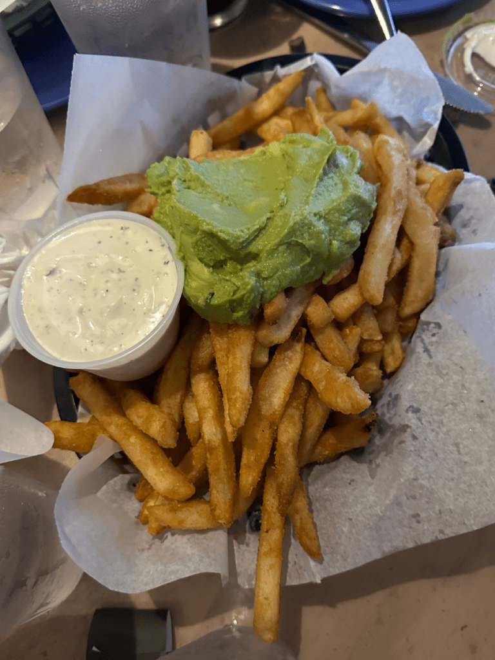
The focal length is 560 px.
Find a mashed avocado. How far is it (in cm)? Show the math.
Location: (262, 221)
Endpoints: (178, 251), (368, 184)
Apparent span = √((368 - 178)² + (251 - 184)²) = 201 px
Real span ≈ 8.0 cm
Distance from the camera = focal length × real span / apparent span = 560 × 8.0 / 201 = 22.3 cm
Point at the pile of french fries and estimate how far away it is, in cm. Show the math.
Location: (277, 357)
Endpoints: (186, 527), (388, 124)
Apparent span = √((388 - 186)² + (527 - 124)²) = 451 px
Real span ≈ 18.7 cm
Distance from the camera = focal length × real span / apparent span = 560 × 18.7 / 451 = 23.2 cm
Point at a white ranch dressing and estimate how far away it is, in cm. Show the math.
Location: (99, 289)
Endpoints: (31, 330), (167, 245)
Apparent span = √((167 - 31)² + (330 - 245)²) = 160 px
Real span ≈ 6.6 cm
Distance from the camera = focal length × real span / apparent span = 560 × 6.6 / 160 = 23.1 cm
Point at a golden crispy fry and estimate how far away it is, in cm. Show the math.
Location: (269, 564)
Endpoints: (266, 640), (271, 465)
Apparent span = √((271 - 266)² + (640 - 465)²) = 175 px
Real span ≈ 6.9 cm
Distance from the camera = focal length × real span / apparent span = 560 × 6.9 / 175 = 22.1 cm
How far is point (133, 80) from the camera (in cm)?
26.7
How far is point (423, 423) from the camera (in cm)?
23.0
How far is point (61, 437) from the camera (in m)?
0.232
